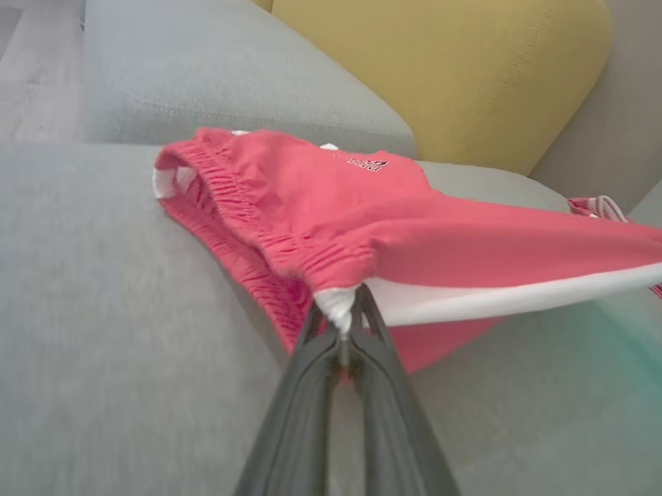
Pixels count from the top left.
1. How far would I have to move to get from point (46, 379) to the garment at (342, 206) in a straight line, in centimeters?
14.0 centimeters
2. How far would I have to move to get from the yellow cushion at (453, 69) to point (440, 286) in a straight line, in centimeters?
68.3 centimeters
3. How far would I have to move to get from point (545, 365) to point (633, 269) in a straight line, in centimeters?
7.8 centimeters
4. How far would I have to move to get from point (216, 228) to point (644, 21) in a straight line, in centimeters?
93.8 centimeters
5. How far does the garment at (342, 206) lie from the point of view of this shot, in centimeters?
17.1 centimeters
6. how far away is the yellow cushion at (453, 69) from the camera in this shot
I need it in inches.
26.5 inches
